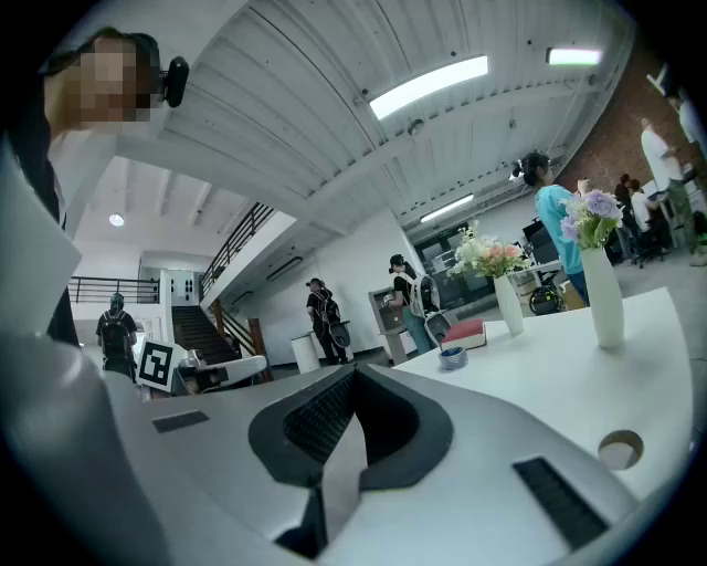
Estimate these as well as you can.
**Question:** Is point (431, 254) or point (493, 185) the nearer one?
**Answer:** It looks like point (493, 185) is nearer.

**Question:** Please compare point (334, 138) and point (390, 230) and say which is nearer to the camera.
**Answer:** Point (334, 138).

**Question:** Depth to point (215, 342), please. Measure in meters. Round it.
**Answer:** Around 3.3 meters.

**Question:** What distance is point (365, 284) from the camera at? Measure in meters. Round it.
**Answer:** It's roughly 3.2 meters from the lens.

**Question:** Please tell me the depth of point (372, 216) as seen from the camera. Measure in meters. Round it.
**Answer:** It's about 3.3 meters away.

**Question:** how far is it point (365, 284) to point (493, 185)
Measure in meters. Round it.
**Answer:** They're about 4.1 meters apart.

